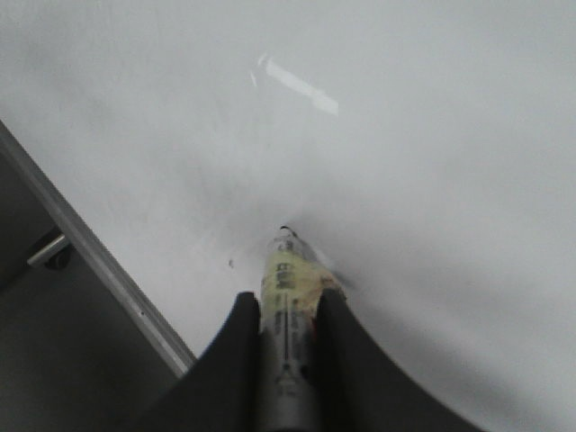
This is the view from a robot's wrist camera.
- What is the Euclidean distance between the point at <393, 140> and the point at <107, 34> in millimeters?
- 197 mm
- need distance the point at <468, 103> to the point at <245, 381>
Answer in millimeters.
- 125 mm
- Looking at this photo, would you say the point at <245, 381> is nearer to the camera than the point at <242, 302>? (yes/no)
- Yes
- From where this photo was taken, how far away is the point at <107, 34> in millimeters?
- 270 mm
- the point at <478, 301> or the point at <136, 265> nearer to camera
- The point at <478, 301>
- Tell me the distance between the camera and the point at <393, 140>. Answer in millimeters.
- 172 mm
